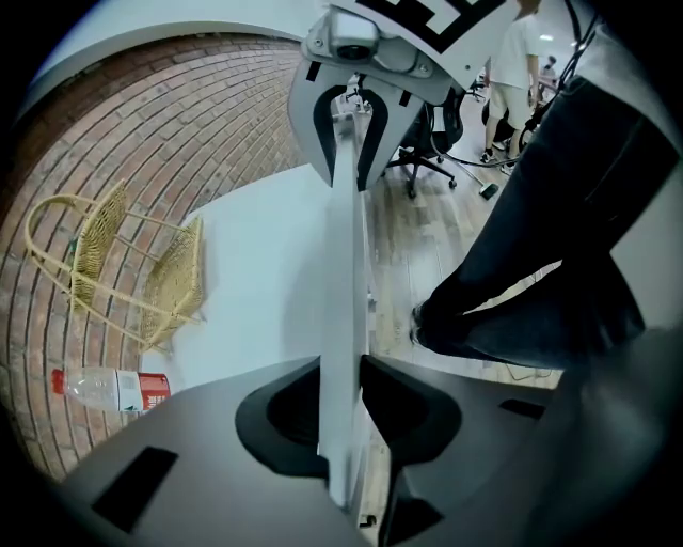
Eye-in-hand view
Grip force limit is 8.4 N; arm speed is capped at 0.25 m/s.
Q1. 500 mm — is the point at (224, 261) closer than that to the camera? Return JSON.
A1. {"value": true}

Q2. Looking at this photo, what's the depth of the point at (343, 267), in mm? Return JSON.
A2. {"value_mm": 106}

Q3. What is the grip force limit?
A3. The grip force limit is 8.4 N.

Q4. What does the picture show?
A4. A fisheye view of two grippers at either end of a long pale object beside a white table, with people nearby.

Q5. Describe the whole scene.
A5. A long, thin pale object runs between the near gripper and a second gripper at the top, beside a white table. A woven basket-like item and a clear bottle with a red cap are on the left, near a brick-patterned wall. On the right, someone in dark trousers stands on a wood-look floor, with an office chair and other people further back.

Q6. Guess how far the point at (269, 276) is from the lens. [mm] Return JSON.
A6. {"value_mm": 216}

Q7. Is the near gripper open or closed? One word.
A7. Closed

